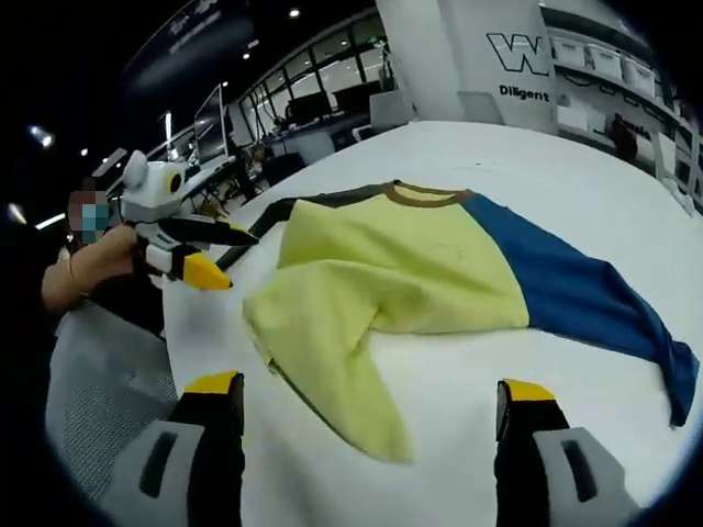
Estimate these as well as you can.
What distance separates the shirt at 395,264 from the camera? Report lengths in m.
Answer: Approximately 0.214 m.
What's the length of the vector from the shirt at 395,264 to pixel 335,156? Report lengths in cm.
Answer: Roughly 58.7 cm.
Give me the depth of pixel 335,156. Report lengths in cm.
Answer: The depth is 65.9 cm.
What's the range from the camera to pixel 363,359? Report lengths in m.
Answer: It's about 0.163 m away.
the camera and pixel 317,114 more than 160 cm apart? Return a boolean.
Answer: True
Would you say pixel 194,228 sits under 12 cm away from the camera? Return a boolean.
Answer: False
